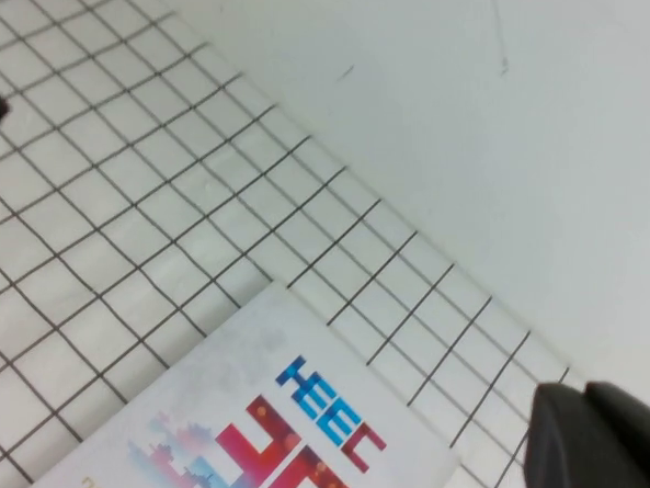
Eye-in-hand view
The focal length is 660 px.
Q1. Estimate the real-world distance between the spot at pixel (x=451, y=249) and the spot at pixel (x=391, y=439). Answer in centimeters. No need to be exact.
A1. 20 centimeters

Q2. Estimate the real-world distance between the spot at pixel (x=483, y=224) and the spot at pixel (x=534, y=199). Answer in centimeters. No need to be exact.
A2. 6 centimeters

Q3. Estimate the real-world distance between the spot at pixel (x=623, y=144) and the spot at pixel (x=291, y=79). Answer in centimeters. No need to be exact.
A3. 32 centimeters

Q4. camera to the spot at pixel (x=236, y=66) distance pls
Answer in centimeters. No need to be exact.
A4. 70 centimeters

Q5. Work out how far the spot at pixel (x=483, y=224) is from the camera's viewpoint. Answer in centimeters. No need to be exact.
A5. 61 centimeters

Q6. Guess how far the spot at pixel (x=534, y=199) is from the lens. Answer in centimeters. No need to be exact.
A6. 55 centimeters

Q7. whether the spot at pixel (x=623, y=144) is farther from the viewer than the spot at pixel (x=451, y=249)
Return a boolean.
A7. False

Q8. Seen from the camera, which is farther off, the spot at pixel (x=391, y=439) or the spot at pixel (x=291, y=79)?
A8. The spot at pixel (x=291, y=79)

